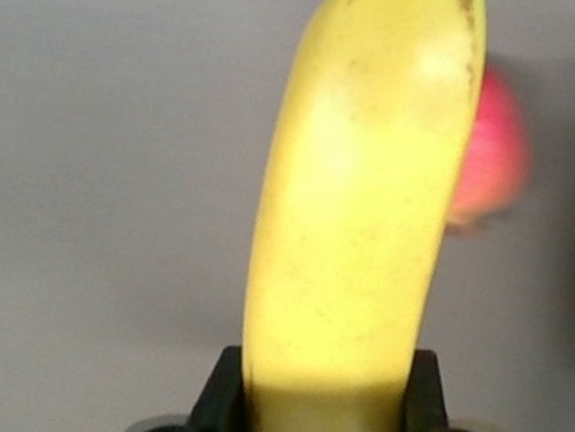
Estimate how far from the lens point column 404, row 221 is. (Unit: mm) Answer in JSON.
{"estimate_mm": 127}
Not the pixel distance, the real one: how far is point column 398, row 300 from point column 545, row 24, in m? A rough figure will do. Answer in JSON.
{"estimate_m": 0.24}
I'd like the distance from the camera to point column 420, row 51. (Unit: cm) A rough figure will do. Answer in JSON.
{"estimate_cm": 12}
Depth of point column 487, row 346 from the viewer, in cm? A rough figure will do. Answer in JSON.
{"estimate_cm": 38}
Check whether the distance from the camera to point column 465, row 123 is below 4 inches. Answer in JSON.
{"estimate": false}
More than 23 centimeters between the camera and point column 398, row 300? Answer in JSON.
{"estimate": false}
